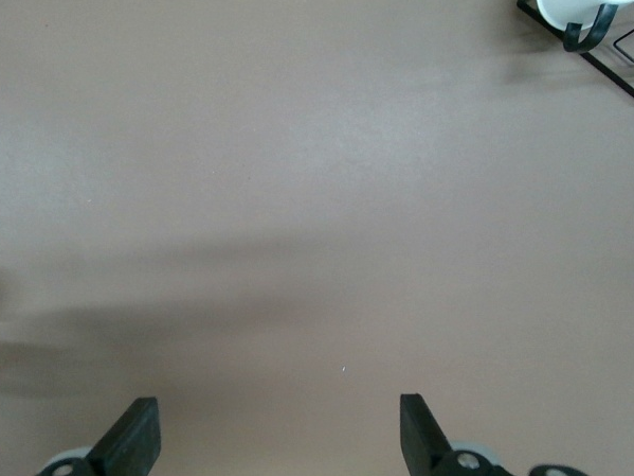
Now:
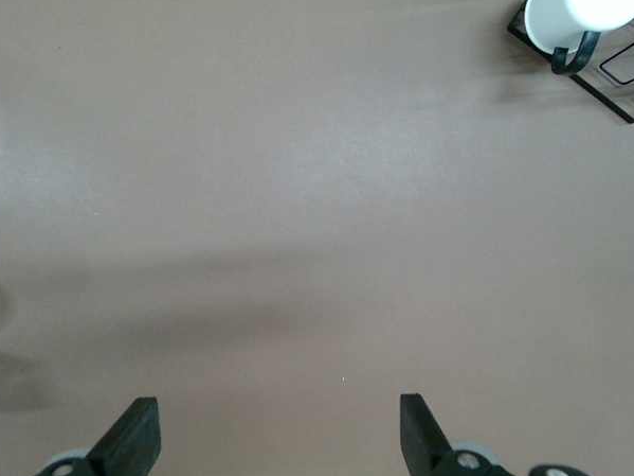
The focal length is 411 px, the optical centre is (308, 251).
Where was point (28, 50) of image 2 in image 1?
[14, 28]
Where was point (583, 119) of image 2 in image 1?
[594, 100]
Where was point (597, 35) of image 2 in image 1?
[614, 8]
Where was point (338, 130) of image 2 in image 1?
[338, 113]
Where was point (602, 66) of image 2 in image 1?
[616, 43]
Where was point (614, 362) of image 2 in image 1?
[620, 351]
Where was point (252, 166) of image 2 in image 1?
[250, 151]
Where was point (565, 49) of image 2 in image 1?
[579, 25]
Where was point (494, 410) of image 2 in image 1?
[497, 400]
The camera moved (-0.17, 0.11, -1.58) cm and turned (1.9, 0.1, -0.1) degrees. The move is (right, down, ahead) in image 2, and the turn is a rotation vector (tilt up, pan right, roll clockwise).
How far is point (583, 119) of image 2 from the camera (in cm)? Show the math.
In image 1: (594, 100)
Lens distortion: small
Without the rotation = (594, 100) rotated by (-1.9, -0.1, 0.1) degrees = (590, 116)
Shift in x = 590 - 583 = 7 px, too small to triangulate
Depth ≈ 56.7 cm
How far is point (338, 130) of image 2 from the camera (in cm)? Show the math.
In image 1: (338, 113)
Lens distortion: small
Without the rotation = (338, 113) rotated by (-1.9, -0.1, 0.1) degrees = (337, 128)
Shift in y = 128 - 130 = -2 px, too small to triangulate
Depth ≈ 57.3 cm
